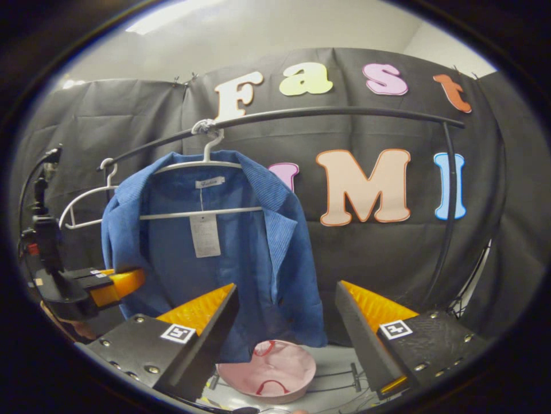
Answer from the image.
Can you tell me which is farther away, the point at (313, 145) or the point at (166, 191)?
The point at (313, 145).
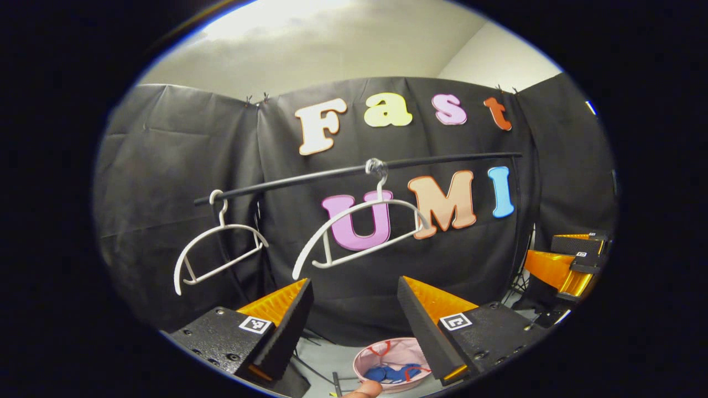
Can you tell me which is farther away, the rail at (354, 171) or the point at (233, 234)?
The point at (233, 234).
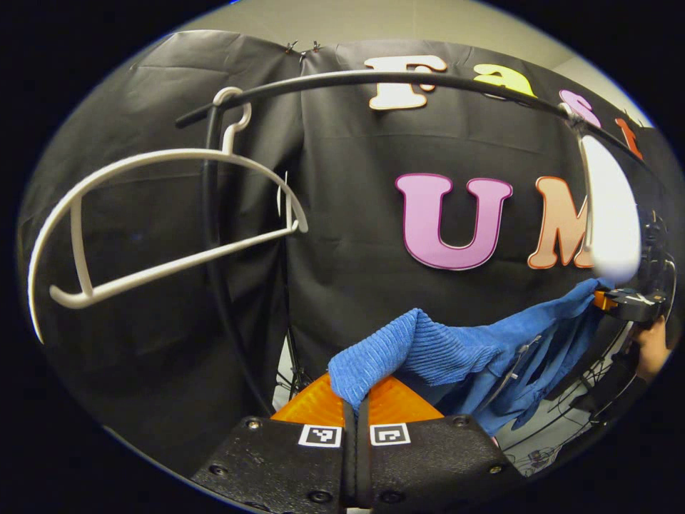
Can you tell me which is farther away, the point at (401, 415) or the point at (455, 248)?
The point at (455, 248).
